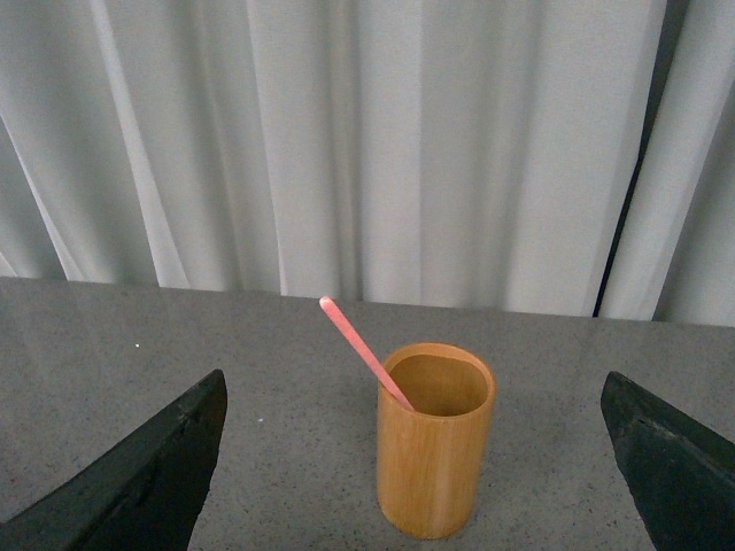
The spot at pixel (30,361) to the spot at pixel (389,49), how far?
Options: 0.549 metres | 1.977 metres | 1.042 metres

0.549 metres

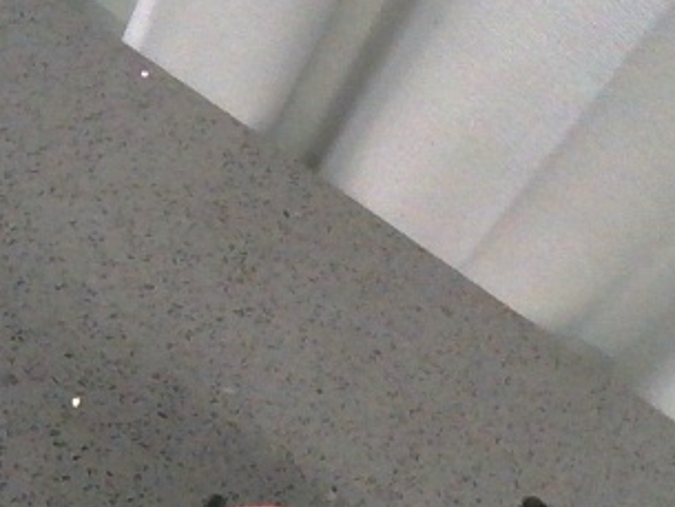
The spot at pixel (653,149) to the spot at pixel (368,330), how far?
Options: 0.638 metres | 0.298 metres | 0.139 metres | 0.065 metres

0.139 metres

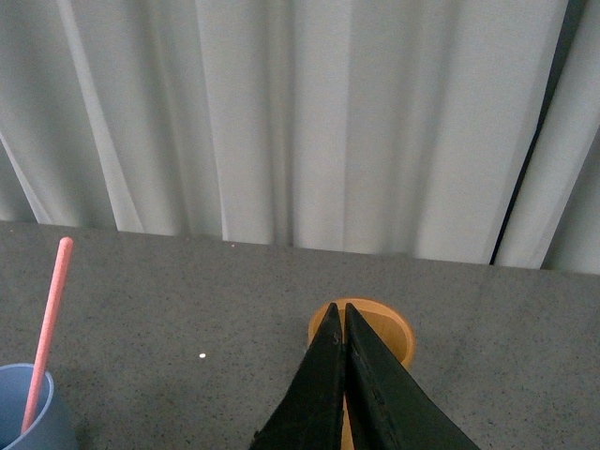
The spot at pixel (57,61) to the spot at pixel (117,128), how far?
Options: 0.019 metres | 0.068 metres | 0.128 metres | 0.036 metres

0.128 metres

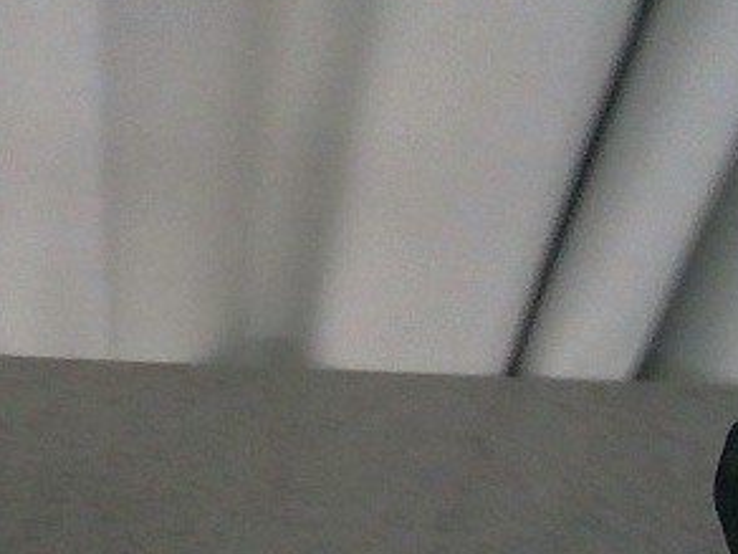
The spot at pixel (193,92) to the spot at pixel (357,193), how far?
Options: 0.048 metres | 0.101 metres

0.101 metres

